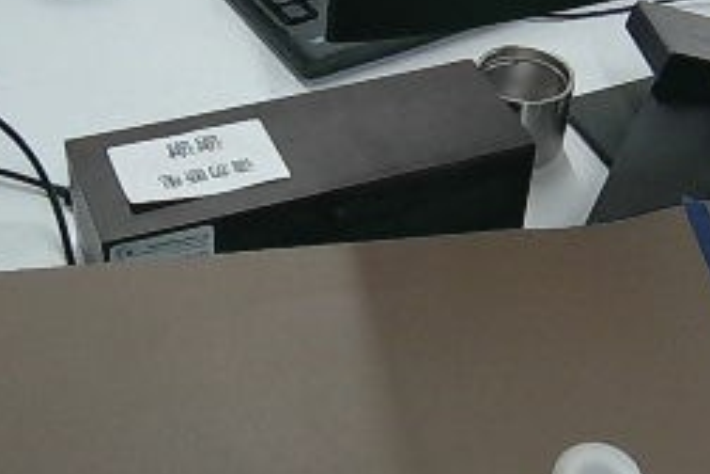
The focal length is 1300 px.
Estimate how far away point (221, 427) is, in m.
0.480
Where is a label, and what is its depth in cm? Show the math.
Pixel: (209, 162)
Edge pixels: (119, 180), (273, 147)
Span in pixels = √((273 − 119)² + (180 − 147)²) = 157 px
Physical span ≈ 7.8 cm
Distance = focal length × physical span ÷ span in pixels = 1300 × 7.8 ÷ 157 = 64.6 cm
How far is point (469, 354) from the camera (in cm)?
51.2
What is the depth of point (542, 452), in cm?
47.9
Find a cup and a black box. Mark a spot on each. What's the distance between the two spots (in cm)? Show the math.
Cup: at (531, 80), depth ≈ 75.0 cm
Black box: at (418, 150), depth ≈ 66.1 cm
Gap across the image ≈ 8.2 cm
Depth gap = 75.0 − 66.1 = 8.9 cm
Distance = √(gap across the image² + depth gap²) = √(8.2² + 8.9²) = 12.1 cm
